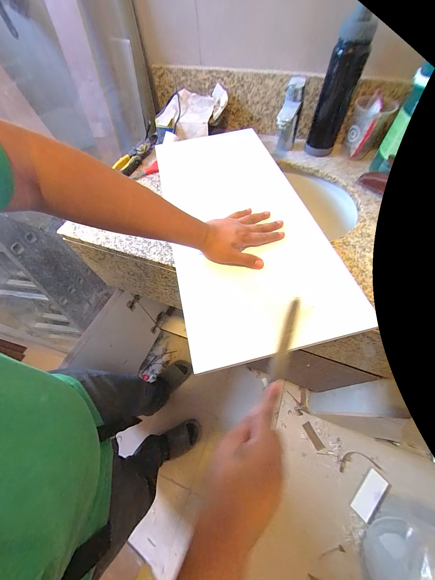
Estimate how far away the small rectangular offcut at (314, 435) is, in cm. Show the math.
Endpoints: (304, 423), (321, 450)
Real size: about 15.3 cm
Size in pixels = sqrt((321 - 304)^2 + (450 - 423)^2) = 32 px
Focal length: about 210 px
Depth = focal length * real size / size in pixels = 210 * 15.3 / 32 = 100.4 cm
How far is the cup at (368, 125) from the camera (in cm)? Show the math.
Endpoints: (382, 95), (348, 156)
Real size: about 19.0 cm
Size in pixels = sqrt((382 - 348)^2 + (156 - 95)^2) = 70 px
Depth = focal length * real size / size in pixels = 210 * 19.0 / 70 = 57.0 cm
